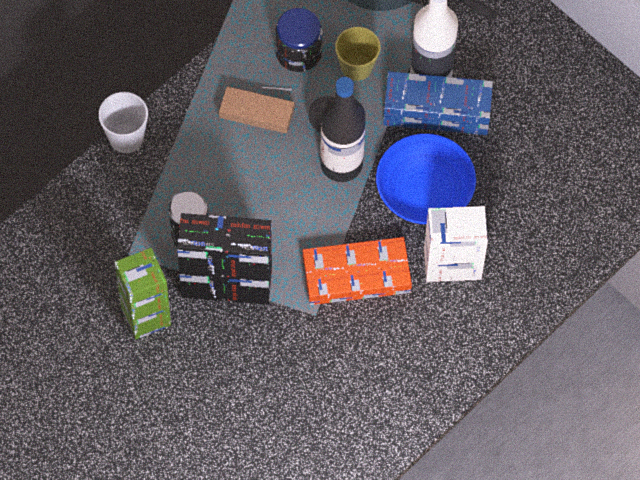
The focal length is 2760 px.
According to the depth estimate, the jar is 16.0 feet from the camera.
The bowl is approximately 0.6 feet in width.
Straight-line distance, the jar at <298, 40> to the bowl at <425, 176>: 1.1 feet.
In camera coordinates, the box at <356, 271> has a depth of 15.6 feet.
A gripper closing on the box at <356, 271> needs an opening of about 0.3 feet.
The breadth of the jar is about 0.3 feet.
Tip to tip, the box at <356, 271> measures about 0.6 feet.
